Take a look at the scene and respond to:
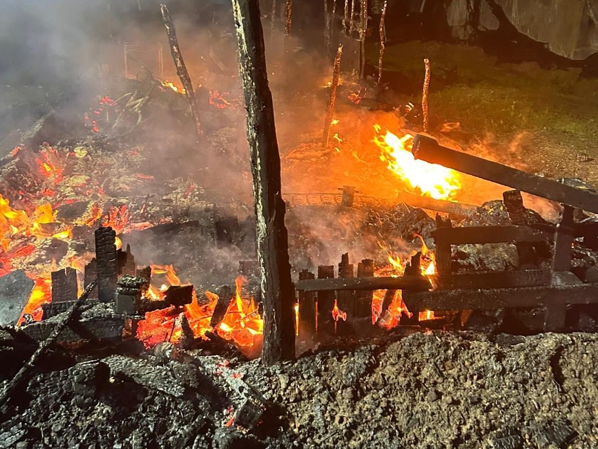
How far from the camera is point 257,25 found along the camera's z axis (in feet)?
10.7

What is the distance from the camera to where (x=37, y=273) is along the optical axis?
7164 mm

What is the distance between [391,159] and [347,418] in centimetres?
786

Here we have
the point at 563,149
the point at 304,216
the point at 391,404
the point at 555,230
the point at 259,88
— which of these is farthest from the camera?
the point at 563,149

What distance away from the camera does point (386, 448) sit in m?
3.90

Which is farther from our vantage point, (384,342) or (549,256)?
(549,256)

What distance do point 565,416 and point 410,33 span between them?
65.0 ft

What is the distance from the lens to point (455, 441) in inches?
156

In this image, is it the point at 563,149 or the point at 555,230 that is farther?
the point at 563,149

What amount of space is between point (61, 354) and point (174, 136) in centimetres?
834

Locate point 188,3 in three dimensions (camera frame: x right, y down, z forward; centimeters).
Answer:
(-420, -842, 1695)

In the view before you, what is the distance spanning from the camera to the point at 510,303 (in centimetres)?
474

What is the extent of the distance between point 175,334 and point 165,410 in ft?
4.59

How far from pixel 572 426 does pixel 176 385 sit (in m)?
3.63

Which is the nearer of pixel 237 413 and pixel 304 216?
pixel 237 413

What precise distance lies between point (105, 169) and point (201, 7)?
957cm

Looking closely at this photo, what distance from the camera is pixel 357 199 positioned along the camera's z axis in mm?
9066

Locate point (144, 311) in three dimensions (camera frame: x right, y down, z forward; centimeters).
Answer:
(-155, 88, 449)

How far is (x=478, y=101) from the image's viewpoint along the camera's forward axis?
1403 centimetres

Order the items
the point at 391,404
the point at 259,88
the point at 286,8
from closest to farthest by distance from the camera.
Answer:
the point at 259,88
the point at 391,404
the point at 286,8

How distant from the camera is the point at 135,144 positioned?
11.5 meters

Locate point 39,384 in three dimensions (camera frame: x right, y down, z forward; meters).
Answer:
(-2.32, 1.42, 3.97)

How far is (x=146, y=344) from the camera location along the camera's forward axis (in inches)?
194
